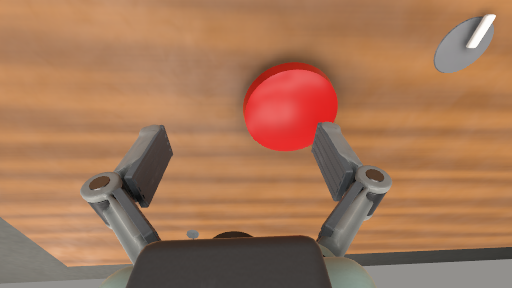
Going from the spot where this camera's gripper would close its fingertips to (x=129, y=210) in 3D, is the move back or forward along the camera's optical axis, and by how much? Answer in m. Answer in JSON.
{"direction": "back", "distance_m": 0.057}

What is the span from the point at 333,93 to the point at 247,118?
0.275 ft

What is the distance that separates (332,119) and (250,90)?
87 millimetres

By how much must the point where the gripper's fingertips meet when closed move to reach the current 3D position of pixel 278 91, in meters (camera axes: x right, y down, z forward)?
(0.029, -0.042, 0.042)

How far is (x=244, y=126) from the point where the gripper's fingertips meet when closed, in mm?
100

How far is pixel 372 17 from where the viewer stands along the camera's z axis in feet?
0.565

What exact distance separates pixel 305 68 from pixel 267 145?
86 millimetres

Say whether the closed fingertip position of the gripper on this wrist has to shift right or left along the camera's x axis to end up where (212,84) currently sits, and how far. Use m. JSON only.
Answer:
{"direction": "left", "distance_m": 0.034}

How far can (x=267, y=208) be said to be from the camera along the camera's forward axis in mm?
337

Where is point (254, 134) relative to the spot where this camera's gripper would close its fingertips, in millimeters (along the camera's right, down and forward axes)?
(7, -6, 74)

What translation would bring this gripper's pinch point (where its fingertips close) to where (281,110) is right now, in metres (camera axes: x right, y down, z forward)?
(0.033, -0.027, 0.053)

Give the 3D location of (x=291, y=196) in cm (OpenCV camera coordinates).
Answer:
(5.6, 8.3, 32.0)

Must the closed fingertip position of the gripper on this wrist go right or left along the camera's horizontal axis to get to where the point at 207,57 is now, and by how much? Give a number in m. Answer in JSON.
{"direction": "left", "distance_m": 0.035}

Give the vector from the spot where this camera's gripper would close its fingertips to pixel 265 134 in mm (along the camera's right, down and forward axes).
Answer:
(19, -6, 70)

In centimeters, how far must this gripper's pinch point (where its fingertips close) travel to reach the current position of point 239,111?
9.2

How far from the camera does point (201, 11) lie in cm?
16.4

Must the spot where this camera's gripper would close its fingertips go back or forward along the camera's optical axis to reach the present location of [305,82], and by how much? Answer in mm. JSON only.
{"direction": "forward", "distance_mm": 39}

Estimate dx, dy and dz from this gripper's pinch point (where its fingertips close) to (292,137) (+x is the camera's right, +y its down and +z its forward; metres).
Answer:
(0.047, -0.003, 0.074)

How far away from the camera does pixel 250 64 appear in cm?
19.1

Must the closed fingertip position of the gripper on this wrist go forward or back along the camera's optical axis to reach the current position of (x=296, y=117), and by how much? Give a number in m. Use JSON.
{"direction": "forward", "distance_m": 0.059}
